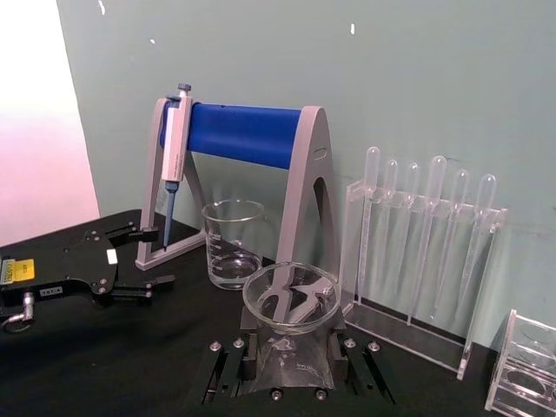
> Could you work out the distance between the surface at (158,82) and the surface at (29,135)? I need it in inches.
Approx. 18.0 inches
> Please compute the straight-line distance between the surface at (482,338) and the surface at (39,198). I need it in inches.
Approx. 41.9 inches
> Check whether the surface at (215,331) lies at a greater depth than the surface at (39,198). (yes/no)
No
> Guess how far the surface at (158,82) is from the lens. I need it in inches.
Approx. 26.9 inches
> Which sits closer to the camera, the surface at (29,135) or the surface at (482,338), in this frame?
The surface at (482,338)
